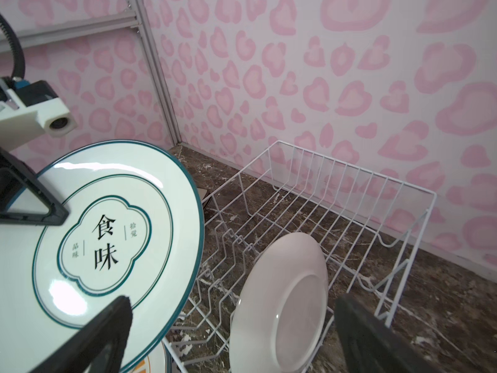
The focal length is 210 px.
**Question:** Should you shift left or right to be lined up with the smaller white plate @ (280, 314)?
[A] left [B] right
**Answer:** B

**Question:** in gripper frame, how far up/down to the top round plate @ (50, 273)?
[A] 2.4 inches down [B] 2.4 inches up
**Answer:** A

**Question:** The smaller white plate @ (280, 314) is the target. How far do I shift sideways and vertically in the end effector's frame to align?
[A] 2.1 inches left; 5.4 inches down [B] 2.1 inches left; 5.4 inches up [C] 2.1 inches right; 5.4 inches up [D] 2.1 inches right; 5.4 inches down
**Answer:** D

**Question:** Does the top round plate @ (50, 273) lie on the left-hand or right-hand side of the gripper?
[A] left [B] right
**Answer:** A

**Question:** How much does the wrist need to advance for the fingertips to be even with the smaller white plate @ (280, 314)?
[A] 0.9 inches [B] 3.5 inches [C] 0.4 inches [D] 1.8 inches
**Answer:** B

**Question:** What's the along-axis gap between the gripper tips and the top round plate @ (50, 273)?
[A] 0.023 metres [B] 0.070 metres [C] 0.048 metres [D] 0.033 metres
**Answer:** B

